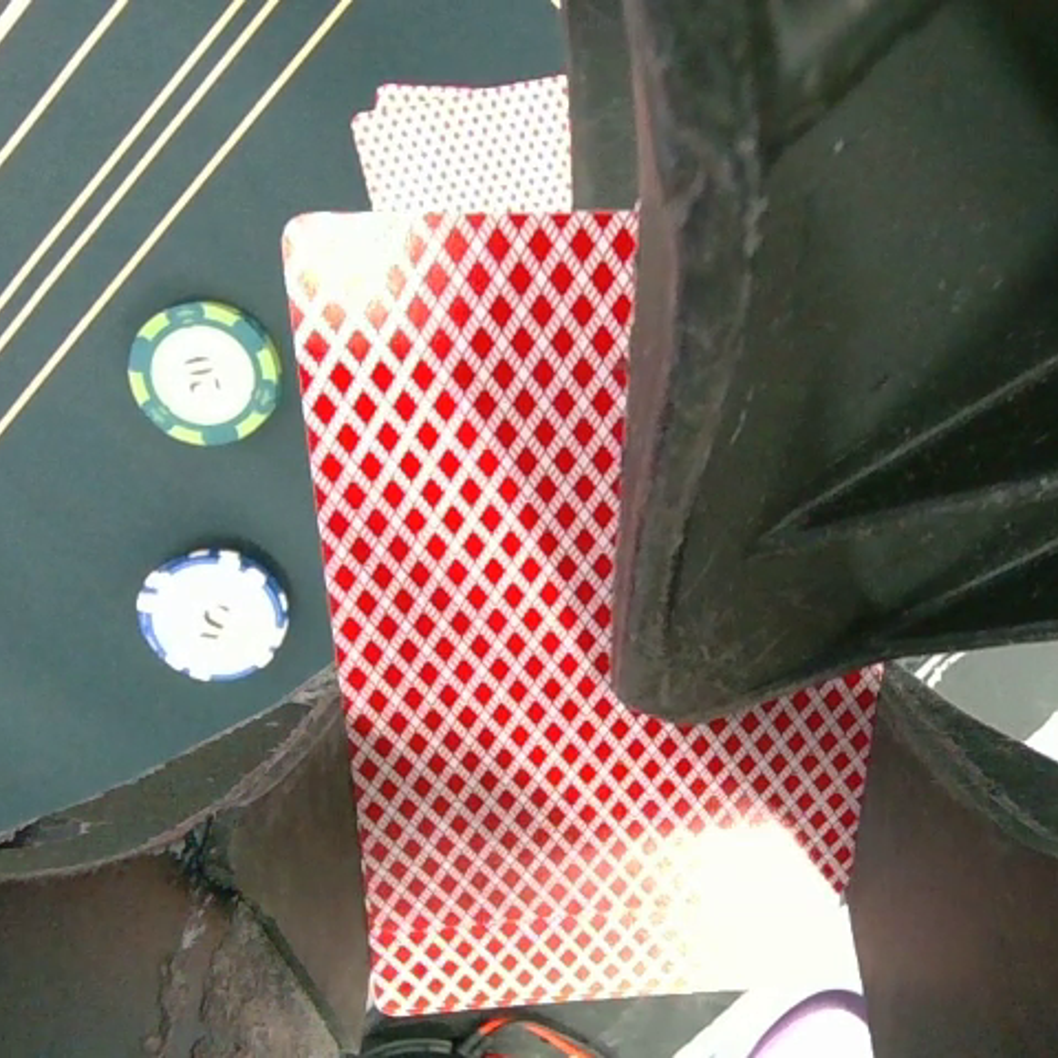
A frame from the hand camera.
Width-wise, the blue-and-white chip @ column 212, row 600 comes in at 4 centimetres.
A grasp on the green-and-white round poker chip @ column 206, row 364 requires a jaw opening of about 4 centimetres.
